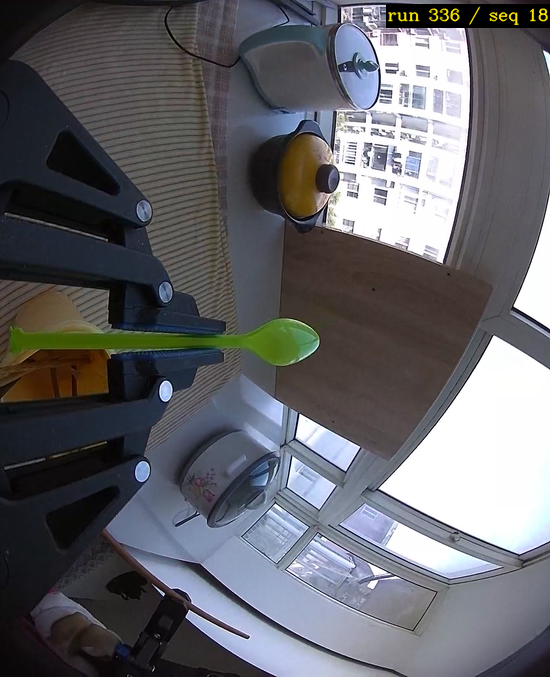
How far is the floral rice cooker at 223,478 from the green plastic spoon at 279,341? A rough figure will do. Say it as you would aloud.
Fifty centimetres.
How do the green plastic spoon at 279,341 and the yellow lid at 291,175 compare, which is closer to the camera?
The green plastic spoon.
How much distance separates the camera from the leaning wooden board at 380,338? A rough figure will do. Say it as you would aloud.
Fifty centimetres.
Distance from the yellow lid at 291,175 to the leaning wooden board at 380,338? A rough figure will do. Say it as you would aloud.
Thirty-four centimetres.
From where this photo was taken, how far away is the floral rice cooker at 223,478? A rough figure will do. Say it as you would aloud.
Fifty-one centimetres.
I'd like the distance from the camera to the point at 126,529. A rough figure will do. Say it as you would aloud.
Forty-seven centimetres.
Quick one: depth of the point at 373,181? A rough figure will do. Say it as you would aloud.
Forty-four centimetres.
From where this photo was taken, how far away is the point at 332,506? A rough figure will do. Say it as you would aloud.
One hundred seventeen centimetres.
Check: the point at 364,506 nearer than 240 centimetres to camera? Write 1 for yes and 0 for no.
1
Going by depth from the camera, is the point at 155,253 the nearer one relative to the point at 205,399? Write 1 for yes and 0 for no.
1
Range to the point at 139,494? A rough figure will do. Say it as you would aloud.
Forty-seven centimetres.
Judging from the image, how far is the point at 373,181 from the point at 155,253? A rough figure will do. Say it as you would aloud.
Forty-three centimetres.
